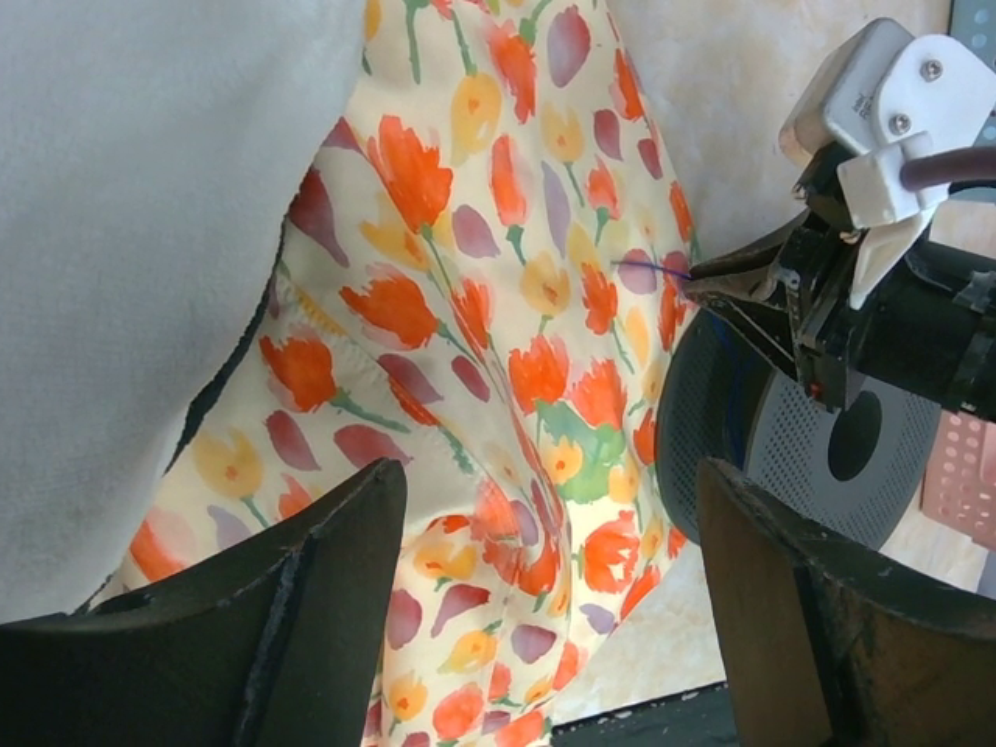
Give the lateral move that would center the gripper on the floral cloth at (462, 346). I need it in millimetres. -> left by 29 millimetres
If the end effector travels 100 millimetres straight along where it's pointed, does it stop short of the floral cloth? -> nope
